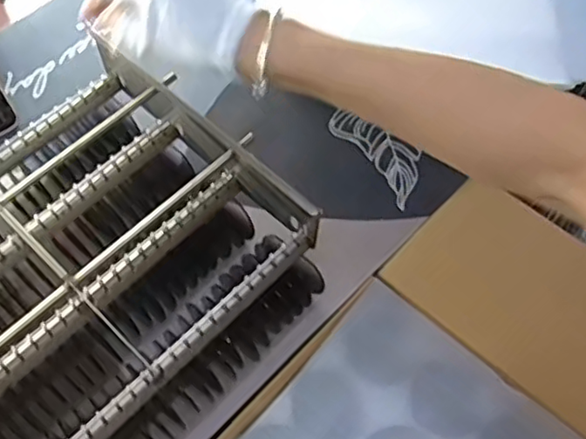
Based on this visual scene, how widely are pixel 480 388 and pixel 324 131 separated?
270 millimetres

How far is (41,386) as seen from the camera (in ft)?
1.519

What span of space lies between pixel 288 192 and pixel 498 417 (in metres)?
0.253

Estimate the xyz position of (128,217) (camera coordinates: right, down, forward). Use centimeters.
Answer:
(-13.9, -0.1, 52.0)

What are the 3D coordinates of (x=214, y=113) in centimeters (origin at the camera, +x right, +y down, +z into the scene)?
(-7.7, -10.1, 60.8)

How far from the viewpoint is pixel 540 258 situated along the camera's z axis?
0.553 metres

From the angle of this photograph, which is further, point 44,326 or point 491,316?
point 491,316

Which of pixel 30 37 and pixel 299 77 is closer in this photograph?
pixel 299 77

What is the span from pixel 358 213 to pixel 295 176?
0.072 metres

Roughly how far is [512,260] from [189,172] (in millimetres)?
293

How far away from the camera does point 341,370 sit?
52.5 centimetres

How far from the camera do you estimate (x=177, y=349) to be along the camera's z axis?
1.395 ft

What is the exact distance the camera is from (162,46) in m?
0.418

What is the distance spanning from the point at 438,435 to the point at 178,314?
231mm

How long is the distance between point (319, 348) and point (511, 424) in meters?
0.162

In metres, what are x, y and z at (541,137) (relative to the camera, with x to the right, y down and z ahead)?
(0.140, -0.046, 0.369)

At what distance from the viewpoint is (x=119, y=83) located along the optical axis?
0.545 metres

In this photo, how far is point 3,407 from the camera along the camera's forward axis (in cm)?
45.0

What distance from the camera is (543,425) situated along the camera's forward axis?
0.494 meters

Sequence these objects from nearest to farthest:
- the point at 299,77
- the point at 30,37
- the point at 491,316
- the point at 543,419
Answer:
1. the point at 299,77
2. the point at 543,419
3. the point at 491,316
4. the point at 30,37

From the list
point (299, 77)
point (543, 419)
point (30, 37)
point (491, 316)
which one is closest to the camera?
point (299, 77)

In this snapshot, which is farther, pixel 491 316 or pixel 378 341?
pixel 491 316

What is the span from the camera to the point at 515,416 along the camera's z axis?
50.1cm
